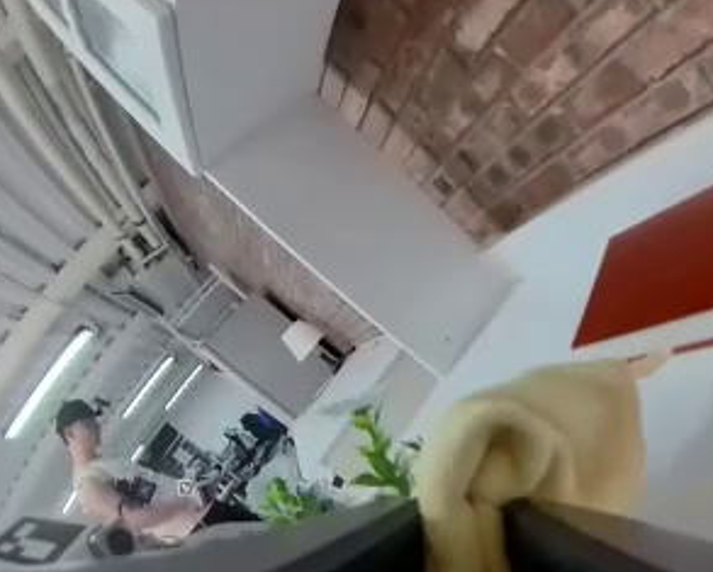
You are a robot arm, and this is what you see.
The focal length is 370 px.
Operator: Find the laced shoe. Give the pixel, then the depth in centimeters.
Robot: not found
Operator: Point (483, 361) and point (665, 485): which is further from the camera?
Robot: point (483, 361)
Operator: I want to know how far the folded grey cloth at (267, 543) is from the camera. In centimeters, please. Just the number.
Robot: folded grey cloth not visible
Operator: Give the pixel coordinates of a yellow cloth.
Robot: (502, 478)
